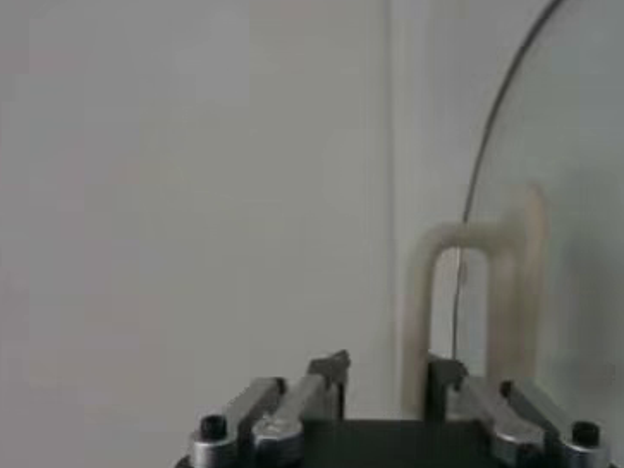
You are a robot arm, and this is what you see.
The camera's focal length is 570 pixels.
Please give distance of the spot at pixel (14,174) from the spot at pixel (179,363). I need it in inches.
Best guess: 9.1in.
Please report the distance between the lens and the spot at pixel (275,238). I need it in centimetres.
55.8cm, roughly.
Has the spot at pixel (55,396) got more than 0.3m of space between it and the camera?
Yes.
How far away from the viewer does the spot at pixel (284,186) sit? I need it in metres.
That's 0.557m.
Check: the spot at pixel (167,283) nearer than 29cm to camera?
No.
